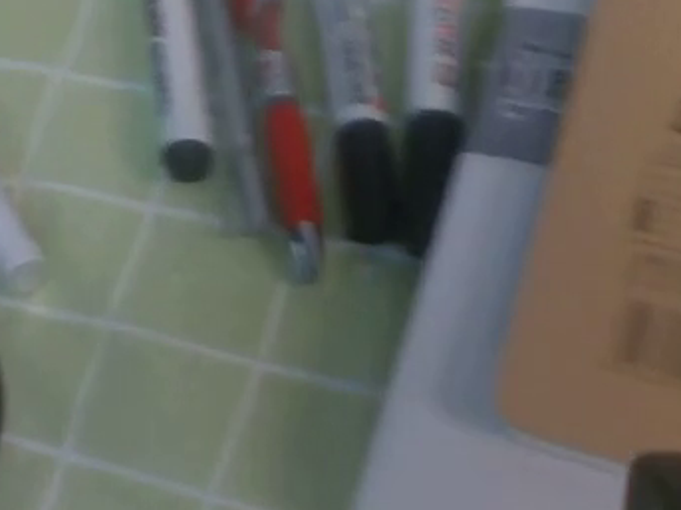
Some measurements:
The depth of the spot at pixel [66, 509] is 0.320 meters.
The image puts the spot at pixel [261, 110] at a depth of 0.356 meters.
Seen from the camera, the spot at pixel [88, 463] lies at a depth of 0.325 meters.
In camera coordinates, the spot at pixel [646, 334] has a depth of 0.274 meters.
